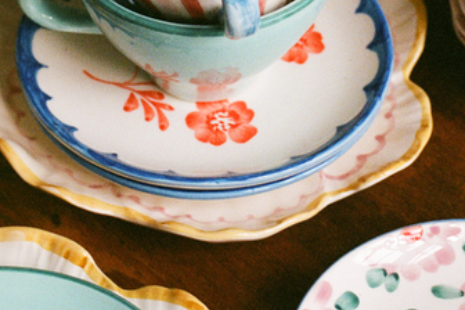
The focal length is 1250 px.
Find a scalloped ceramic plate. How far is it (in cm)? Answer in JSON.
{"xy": [211, 213], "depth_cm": 55.0}
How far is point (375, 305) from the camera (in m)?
0.539
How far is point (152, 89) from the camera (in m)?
0.575
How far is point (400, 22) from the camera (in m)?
0.614
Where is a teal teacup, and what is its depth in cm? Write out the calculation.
Location: (175, 40)
Opposite edges: (22, 7), (310, 26)
Size in the image = √((310 − 22)² + (26 − 7)²) = 289 px
Actual size ≈ 12.3 cm
Distance = focal length × actual size ÷ size in the image = 1250 × 12.3 ÷ 289 = 53.2 cm
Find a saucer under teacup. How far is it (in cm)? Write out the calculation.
Location: (213, 129)
Opposite edges: (39, 121), (385, 87)
Size in the image = √((385 − 39)² + (121 − 87)²) = 348 px
Actual size ≈ 15.7 cm
Distance = focal length × actual size ÷ size in the image = 1250 × 15.7 ÷ 348 = 56.4 cm
